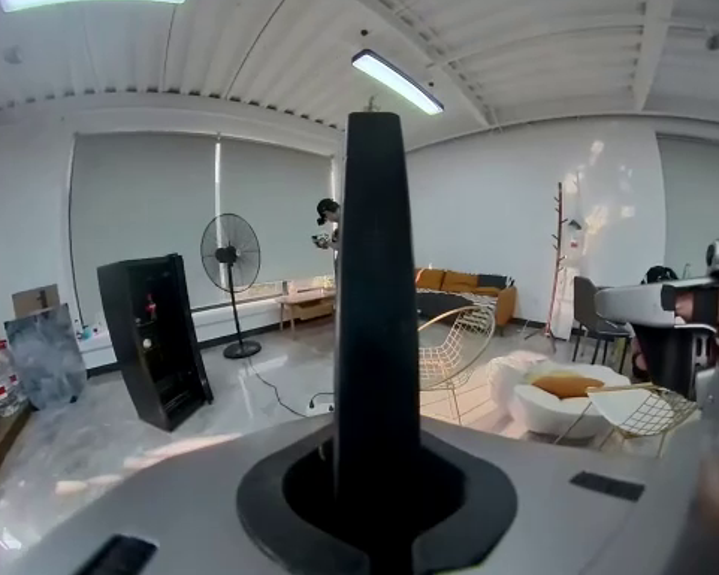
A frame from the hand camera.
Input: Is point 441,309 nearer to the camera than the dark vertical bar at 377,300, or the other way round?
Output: The dark vertical bar at 377,300
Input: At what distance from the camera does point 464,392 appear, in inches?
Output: 56.5 inches
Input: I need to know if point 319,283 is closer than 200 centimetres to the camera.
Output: No
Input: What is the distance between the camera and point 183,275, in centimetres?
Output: 123.2 centimetres
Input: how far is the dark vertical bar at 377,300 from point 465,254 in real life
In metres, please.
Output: 3.371 metres
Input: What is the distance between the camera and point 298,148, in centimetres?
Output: 294.3 centimetres
